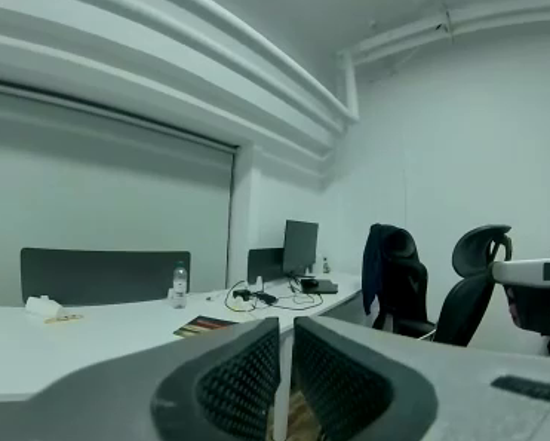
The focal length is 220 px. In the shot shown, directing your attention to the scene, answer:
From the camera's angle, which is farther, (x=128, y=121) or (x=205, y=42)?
(x=128, y=121)

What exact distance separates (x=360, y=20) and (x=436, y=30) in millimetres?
728

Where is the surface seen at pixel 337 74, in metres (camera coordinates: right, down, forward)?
(0.721, -1.695, 2.263)

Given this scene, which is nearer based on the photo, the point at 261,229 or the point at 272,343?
the point at 272,343

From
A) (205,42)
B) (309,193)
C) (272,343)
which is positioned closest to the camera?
(272,343)

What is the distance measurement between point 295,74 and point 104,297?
1530 millimetres

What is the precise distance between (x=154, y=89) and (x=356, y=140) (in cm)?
192.2

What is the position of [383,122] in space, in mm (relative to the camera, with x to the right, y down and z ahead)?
(1097, -989, 2013)

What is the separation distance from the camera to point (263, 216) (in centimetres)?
174.0

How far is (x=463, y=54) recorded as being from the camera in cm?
141.2

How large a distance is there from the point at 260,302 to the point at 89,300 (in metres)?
0.846

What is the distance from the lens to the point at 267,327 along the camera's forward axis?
3.94 inches

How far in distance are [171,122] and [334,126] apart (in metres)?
1.290

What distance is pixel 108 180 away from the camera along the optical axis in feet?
3.648

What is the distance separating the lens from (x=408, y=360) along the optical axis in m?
0.051

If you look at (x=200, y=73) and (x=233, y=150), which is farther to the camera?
(x=233, y=150)

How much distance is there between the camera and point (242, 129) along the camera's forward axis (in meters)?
1.561

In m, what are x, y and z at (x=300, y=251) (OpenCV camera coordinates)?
(0.196, 0.245, 1.734)

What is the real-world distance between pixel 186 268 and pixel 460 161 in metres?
2.203

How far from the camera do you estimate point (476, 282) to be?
0.481m

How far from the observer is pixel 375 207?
2.037 m

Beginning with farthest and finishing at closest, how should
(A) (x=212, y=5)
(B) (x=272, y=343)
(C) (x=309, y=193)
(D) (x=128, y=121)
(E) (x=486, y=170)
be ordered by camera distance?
(C) (x=309, y=193) → (E) (x=486, y=170) → (D) (x=128, y=121) → (A) (x=212, y=5) → (B) (x=272, y=343)

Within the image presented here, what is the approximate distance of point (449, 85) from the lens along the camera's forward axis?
5.049ft
